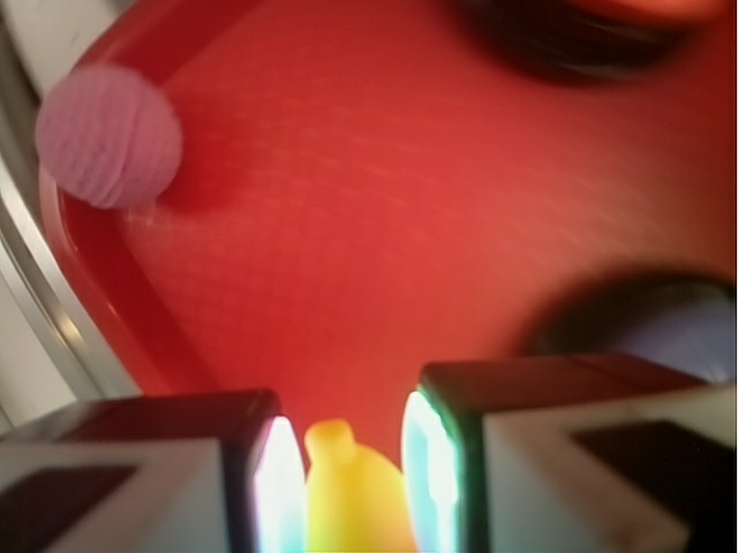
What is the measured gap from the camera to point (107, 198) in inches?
4.14

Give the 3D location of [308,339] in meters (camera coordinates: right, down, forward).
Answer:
(-0.014, 0.020, 0.130)

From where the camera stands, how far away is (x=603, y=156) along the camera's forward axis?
0.11 meters

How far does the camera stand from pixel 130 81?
9.7 centimetres

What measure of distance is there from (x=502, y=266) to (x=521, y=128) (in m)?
0.04

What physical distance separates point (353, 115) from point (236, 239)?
55 millimetres

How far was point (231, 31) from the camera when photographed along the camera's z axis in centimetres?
11.8

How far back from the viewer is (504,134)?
11.1cm

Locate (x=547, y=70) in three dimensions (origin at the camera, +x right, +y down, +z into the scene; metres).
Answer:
(0.057, -0.062, 0.106)

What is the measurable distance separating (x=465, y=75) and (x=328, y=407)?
0.380ft

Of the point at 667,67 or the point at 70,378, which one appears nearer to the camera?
the point at 667,67

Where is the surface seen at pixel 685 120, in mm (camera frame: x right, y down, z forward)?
(101, -49, 103)

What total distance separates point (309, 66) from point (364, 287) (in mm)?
72

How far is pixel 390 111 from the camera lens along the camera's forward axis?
11.5cm

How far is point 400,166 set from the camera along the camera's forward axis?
0.385 feet

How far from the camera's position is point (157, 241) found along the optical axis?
0.434 ft

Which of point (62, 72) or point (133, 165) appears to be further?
point (62, 72)

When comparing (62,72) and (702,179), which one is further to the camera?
(62,72)

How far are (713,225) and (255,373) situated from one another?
0.16 m

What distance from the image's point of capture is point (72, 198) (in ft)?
0.40

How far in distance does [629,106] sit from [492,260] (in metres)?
0.06
